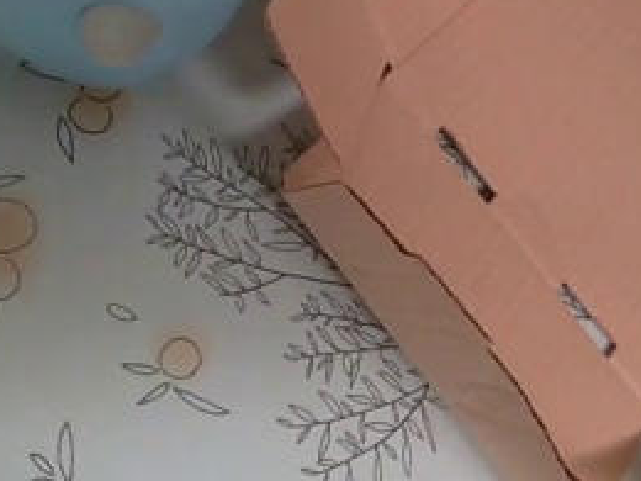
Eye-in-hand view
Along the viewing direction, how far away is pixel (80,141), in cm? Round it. ~19 centimetres
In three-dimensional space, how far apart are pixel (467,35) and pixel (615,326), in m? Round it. ~0.07 metres
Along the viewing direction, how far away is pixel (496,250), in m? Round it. ~0.19 metres
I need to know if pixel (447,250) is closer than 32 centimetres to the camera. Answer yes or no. yes
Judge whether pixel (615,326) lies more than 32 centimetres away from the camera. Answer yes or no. no
